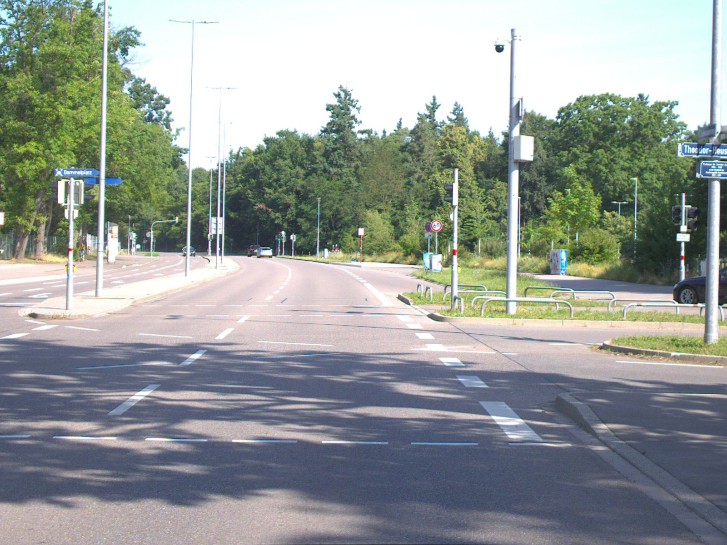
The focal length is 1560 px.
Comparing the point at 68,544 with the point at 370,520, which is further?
the point at 370,520

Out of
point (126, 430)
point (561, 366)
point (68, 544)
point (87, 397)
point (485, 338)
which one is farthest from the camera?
point (485, 338)

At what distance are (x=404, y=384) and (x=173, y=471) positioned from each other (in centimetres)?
692

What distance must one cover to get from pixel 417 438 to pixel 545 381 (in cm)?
569

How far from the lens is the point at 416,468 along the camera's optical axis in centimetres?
1069

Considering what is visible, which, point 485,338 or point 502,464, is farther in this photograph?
point 485,338

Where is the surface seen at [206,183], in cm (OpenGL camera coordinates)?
(-754, 426, -7479)

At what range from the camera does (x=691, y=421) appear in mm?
13326

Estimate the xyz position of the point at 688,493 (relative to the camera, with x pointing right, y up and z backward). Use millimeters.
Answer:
(2027, -1372, -9690)

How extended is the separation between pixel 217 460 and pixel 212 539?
293 cm

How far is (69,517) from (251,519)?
39.4 inches

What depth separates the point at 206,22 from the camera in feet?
244

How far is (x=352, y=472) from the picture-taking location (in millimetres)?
10453

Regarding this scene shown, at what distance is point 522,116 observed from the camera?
3309 cm

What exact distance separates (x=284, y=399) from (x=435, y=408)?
1612 millimetres

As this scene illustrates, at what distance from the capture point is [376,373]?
18.8 m

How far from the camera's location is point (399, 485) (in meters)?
10.0

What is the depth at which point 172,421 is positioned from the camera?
13347mm

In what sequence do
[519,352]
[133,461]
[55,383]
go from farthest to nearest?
[519,352] → [55,383] → [133,461]

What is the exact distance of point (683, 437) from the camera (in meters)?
12.5

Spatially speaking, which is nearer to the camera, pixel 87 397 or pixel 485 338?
pixel 87 397

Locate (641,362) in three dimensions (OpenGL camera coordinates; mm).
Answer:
(3839, -1231, -21432)

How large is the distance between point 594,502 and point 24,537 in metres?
3.34
